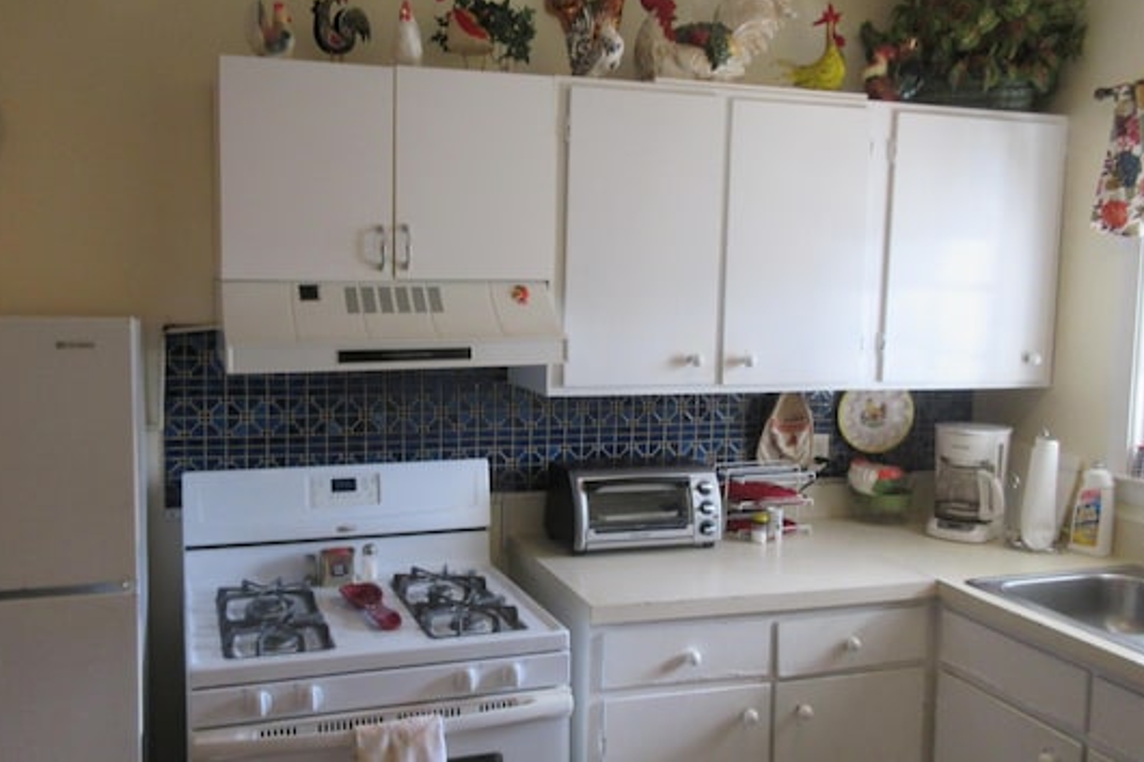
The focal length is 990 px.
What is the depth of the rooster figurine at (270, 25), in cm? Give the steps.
Edge pixels: (273, 1), (273, 57)
Physical size ≈ 13.3 cm
Apparent size = 57 - 1 = 56 px
Depth = focal length * physical size / apparent size = 990 * 13.3 / 56 = 235.1 cm
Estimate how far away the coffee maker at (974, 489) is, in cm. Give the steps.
Edge pixels: (974, 422), (964, 543)
Physical size ≈ 35.4 cm
Apparent size = sqrt((974 - 964)^2 + (543 - 422)^2) = 121 px
Depth = focal length * physical size / apparent size = 990 * 35.4 / 121 = 289.6 cm
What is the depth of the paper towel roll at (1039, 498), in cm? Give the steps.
Edge pixels: (1047, 431), (1035, 551)
Physical size ≈ 33.8 cm
Apparent size = sqrt((1047 - 1035)^2 + (551 - 431)^2) = 121 px
Depth = focal length * physical size / apparent size = 990 * 33.8 / 121 = 276.5 cm
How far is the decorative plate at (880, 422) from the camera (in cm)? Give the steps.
Edge pixels: (835, 419), (915, 419)
Physical size ≈ 25.1 cm
Apparent size = 915 - 835 = 80 px
Depth = focal length * physical size / apparent size = 990 * 25.1 / 80 = 310.6 cm
